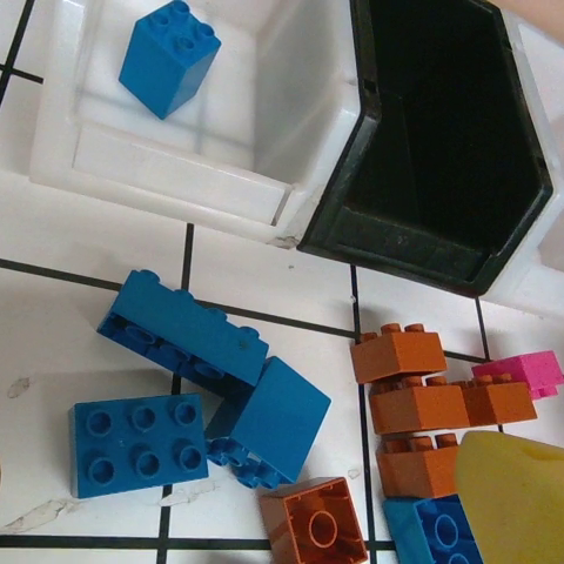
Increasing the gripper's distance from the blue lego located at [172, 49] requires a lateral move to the right.
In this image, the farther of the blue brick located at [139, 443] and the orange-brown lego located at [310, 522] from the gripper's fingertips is the orange-brown lego.
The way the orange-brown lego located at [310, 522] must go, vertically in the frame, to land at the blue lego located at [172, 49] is up.
